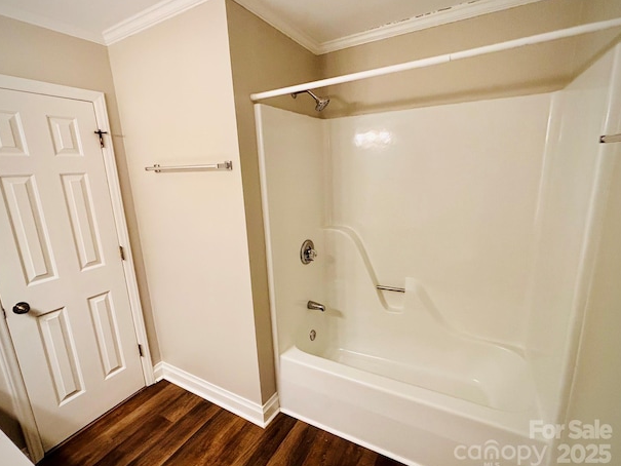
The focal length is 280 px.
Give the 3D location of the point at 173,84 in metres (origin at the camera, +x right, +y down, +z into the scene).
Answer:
(-0.75, -0.82, 1.54)

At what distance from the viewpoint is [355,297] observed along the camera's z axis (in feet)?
7.20

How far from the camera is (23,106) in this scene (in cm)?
141

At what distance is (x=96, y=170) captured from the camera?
1.72 meters

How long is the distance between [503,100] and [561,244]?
87 centimetres

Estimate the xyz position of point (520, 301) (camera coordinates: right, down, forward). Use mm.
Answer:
(1292, 419, 1734)

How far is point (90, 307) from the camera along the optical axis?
1.74 m

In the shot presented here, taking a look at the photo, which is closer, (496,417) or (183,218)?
(496,417)

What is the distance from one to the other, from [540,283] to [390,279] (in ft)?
2.85

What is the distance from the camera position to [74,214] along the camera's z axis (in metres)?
1.64

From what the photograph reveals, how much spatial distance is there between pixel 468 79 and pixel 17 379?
3.00 meters

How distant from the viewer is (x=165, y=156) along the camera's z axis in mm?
1685

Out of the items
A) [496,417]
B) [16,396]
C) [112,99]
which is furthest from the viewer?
[112,99]

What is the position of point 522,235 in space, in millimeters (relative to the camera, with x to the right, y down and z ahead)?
(1260, 15, 1676)

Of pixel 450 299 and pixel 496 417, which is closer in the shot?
pixel 496 417

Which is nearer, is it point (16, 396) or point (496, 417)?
point (496, 417)

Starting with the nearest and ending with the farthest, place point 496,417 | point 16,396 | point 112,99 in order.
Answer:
point 496,417 → point 16,396 → point 112,99

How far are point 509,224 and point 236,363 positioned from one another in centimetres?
188

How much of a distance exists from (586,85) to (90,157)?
2.56 m

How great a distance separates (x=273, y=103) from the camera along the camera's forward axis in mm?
1630

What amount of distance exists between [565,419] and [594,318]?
435 mm

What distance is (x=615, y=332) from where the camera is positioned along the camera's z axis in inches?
34.3

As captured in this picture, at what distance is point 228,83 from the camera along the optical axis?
1.37m
